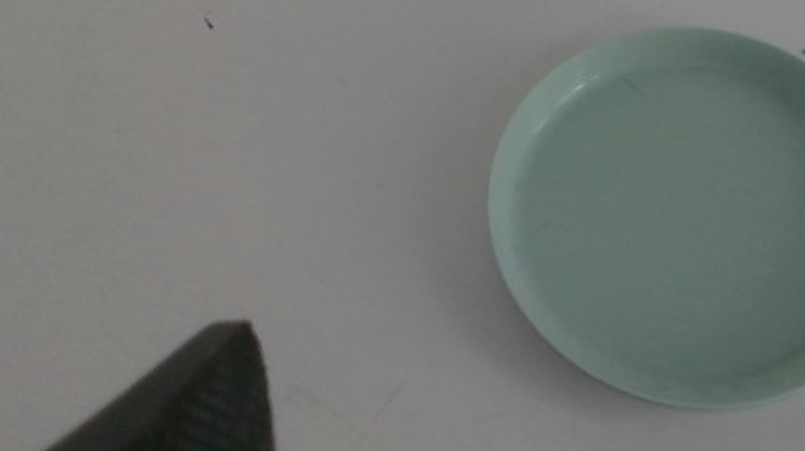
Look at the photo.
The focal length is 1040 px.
Q1. How far away does the mint green bowl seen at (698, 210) sit from the point where this was shot?
[A] 2258mm [B] 1071mm [C] 4761mm [D] 508mm
A1. [D] 508mm

Q2. Checking alignment with the mint green bowl: does the arm go left or right?
[A] left [B] right
A2. [B] right

